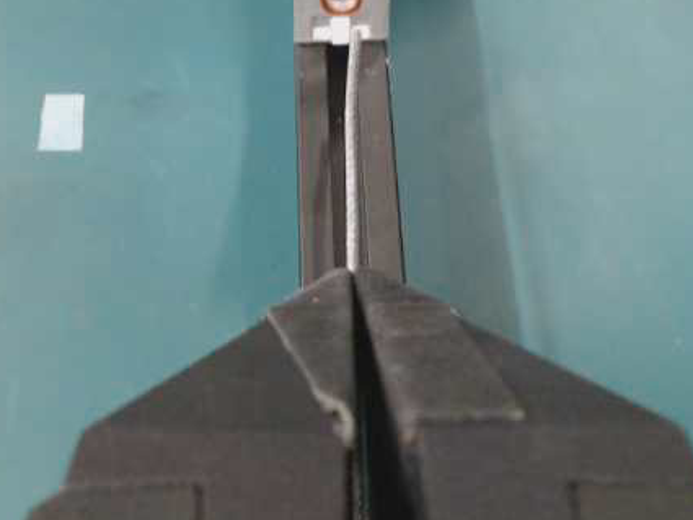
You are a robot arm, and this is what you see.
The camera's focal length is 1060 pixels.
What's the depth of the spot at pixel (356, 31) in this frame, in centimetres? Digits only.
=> 22
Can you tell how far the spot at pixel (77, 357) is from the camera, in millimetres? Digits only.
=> 228
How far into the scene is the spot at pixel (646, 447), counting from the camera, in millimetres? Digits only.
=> 82
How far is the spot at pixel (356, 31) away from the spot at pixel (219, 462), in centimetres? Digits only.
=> 15
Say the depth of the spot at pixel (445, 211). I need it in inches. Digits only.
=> 10
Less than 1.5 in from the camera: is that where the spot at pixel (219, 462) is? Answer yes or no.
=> No
